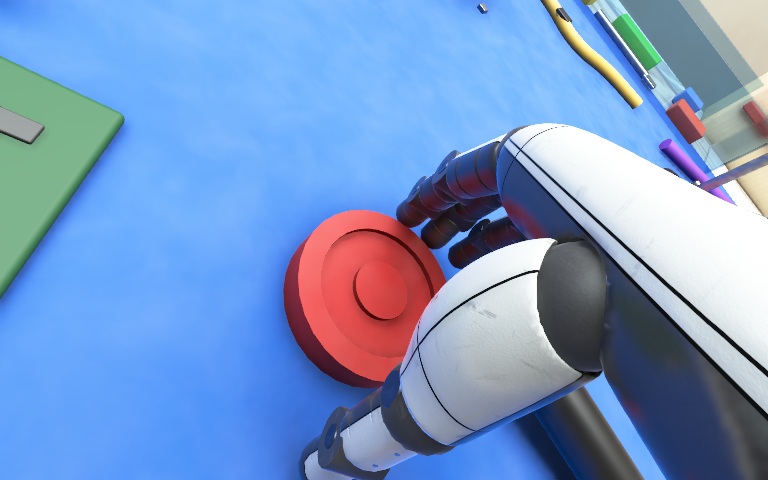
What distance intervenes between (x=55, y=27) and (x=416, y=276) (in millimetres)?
249

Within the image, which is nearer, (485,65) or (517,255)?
(517,255)

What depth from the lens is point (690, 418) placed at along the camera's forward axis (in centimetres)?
7.0

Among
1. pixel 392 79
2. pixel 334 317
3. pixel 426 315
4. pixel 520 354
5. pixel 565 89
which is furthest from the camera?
pixel 565 89

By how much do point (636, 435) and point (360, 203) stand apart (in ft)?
1.008

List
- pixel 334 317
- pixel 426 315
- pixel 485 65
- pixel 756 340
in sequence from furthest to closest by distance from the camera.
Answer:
pixel 485 65, pixel 334 317, pixel 426 315, pixel 756 340

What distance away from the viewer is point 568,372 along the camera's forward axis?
0.323 ft

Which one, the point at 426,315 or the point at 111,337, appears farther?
the point at 111,337

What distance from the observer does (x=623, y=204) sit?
0.097m

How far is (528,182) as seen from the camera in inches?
5.19

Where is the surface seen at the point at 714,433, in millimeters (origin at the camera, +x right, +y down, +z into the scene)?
(52, 30, 67)

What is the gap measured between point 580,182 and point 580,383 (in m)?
0.051

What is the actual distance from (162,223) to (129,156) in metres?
0.041

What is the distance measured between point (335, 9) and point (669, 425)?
1.314 feet

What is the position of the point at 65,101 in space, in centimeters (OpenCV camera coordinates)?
(-15.8, -6.9, 21.1)

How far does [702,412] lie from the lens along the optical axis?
6.8 cm

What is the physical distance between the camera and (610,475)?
0.265 metres

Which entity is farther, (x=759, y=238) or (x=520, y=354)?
(x=520, y=354)

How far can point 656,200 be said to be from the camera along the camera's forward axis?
0.093m

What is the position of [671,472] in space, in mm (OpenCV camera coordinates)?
(51, 41, 75)

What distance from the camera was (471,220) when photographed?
0.885 ft

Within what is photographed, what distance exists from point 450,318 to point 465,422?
0.031 metres

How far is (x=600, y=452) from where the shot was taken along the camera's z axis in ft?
0.867
